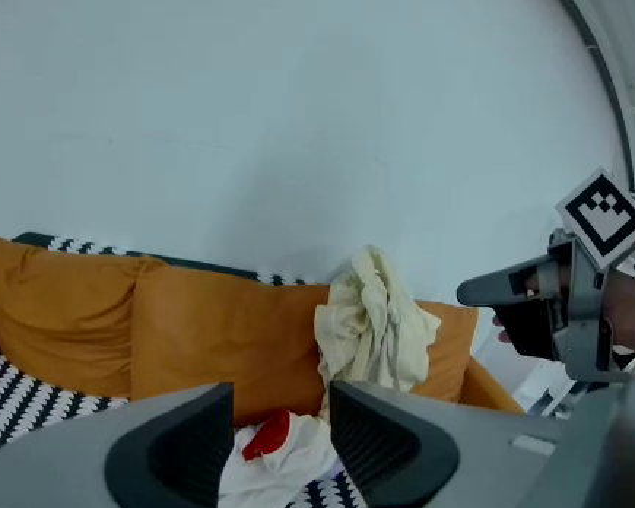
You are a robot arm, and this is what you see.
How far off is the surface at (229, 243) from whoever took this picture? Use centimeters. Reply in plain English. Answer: The range from the camera to the surface at (229, 243) is 52.9 centimeters.
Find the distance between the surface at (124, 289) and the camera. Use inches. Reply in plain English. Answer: The surface at (124, 289) has a depth from the camera of 11.6 inches.
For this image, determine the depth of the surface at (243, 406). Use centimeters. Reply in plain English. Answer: The camera sees the surface at (243, 406) at a depth of 33.6 centimeters.
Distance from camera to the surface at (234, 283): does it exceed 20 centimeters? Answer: Yes
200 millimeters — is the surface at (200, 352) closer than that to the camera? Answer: No
